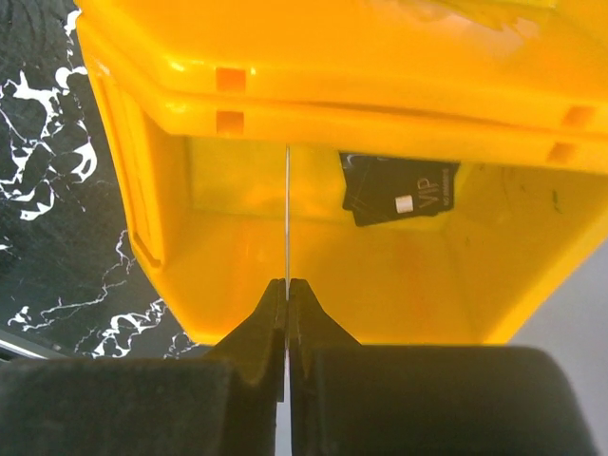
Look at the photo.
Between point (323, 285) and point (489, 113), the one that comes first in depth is point (489, 113).
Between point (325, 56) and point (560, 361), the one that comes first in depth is point (325, 56).
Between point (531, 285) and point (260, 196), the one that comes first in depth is point (531, 285).
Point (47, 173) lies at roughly 8.5 in from the camera.
